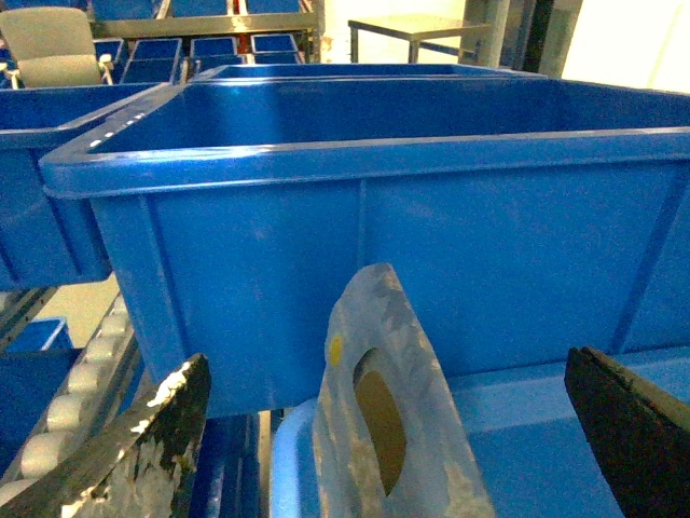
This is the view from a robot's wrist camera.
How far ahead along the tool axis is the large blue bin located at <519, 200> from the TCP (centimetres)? 14.5 centimetres
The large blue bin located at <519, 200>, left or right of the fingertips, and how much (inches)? 3.2 inches right
